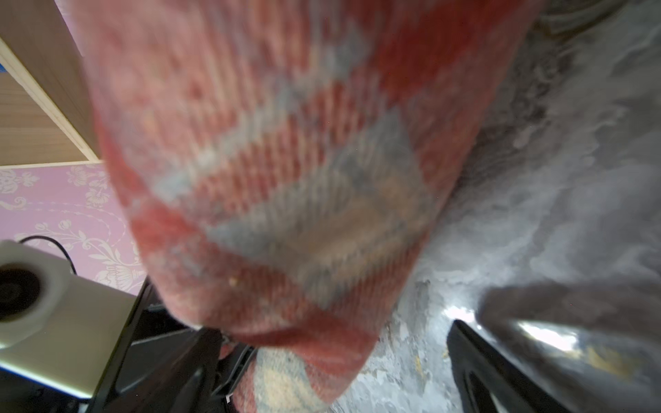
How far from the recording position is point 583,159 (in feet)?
0.219

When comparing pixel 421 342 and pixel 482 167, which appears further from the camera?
pixel 421 342

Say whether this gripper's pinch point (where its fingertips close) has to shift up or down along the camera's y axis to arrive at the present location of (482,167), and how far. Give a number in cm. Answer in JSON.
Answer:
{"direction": "up", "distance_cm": 6.3}

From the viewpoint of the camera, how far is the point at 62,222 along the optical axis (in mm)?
596

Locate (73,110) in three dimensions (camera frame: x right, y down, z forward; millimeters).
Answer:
(-388, -129, 349)

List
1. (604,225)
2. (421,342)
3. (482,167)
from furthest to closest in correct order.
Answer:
1. (421,342)
2. (482,167)
3. (604,225)

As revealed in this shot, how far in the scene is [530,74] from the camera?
0.240 feet

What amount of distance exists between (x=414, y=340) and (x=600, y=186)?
0.342 feet

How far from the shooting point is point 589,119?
6.5 centimetres

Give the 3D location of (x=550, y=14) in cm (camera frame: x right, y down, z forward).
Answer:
(6.5, -5.1, 6.8)

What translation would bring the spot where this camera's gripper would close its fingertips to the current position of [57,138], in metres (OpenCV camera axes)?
(-0.487, -0.157, 0.317)

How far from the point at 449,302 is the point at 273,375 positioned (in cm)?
10.1

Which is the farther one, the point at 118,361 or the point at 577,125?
the point at 118,361

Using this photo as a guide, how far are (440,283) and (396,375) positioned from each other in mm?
76

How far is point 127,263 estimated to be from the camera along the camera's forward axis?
653mm

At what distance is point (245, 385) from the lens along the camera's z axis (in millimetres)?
154

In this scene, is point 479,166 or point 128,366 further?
point 128,366

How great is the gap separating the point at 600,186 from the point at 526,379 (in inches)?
2.15

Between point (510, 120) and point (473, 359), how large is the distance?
0.077 m

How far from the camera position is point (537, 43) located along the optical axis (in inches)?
2.79

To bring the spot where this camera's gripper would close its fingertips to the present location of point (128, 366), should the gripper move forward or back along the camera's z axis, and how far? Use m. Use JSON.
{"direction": "forward", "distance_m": 0.039}

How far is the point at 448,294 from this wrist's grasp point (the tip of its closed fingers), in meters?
0.057

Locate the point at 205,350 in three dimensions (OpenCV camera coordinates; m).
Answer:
(-0.046, 0.051, 0.085)

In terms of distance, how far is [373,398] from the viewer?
0.564 ft

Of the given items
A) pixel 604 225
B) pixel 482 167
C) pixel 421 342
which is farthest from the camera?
pixel 421 342

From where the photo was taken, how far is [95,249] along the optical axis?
62.2 cm

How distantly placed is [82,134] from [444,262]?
1.770 ft
